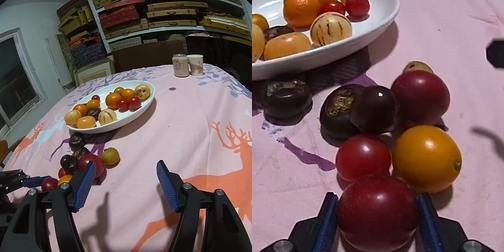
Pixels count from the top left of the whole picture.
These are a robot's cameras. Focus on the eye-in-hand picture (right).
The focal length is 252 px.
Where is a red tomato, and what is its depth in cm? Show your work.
Position in the image: (363, 157)
Endpoints: (335, 163), (390, 150)
Size in pixels = sqrt((390 - 335)^2 + (163 - 150)^2) = 57 px
Physical size ≈ 3.1 cm
Depth = focal length * physical size / size in pixels = 252 * 3.1 / 57 = 13.7 cm
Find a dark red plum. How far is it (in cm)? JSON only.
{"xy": [379, 214], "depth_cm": 10.3}
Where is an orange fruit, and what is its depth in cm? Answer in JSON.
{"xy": [427, 158], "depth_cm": 12.2}
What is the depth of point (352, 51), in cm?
21.1
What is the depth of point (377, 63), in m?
0.23
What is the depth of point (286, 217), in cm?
13.4
